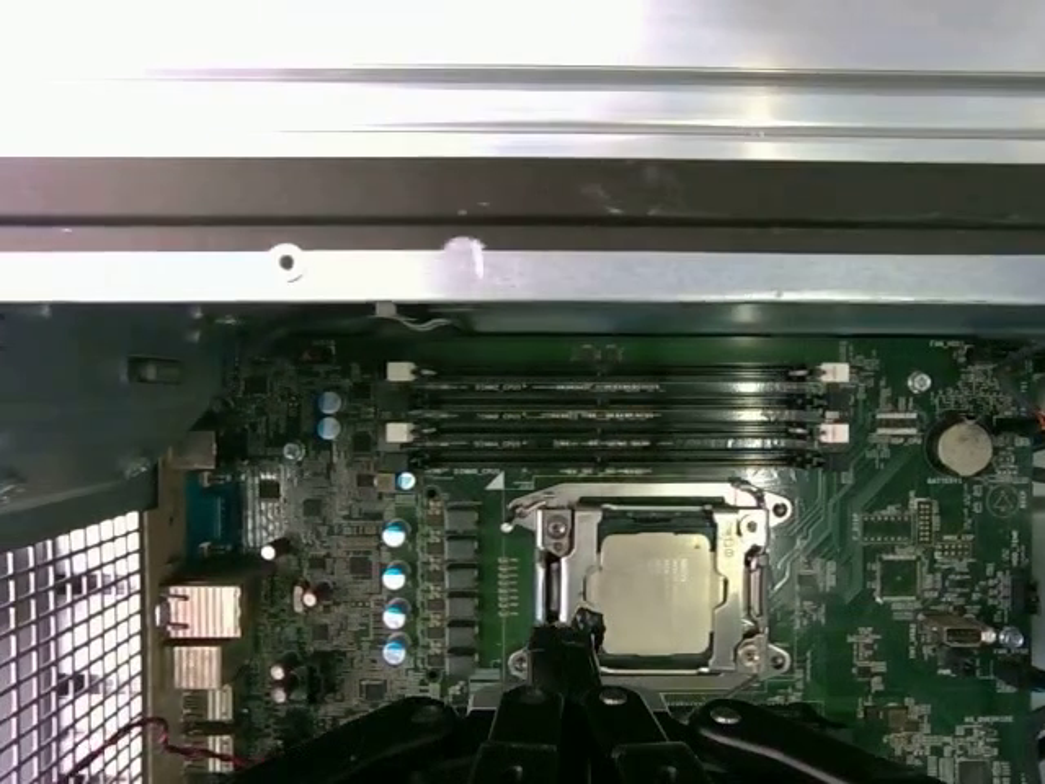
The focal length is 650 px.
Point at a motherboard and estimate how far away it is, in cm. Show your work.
Pixel: (786, 521)
Edges: (192, 540), (1029, 563)
Span in the image = sqrt((1029 - 192)**2 + (563 - 540)**2) = 837 px
True span ~ 30.7 cm
Distance = focal length * true span / span in the image = 650 * 30.7 / 837 = 23.8 cm
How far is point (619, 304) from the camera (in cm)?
8.8
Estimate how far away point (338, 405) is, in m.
0.23
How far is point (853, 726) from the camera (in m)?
0.24
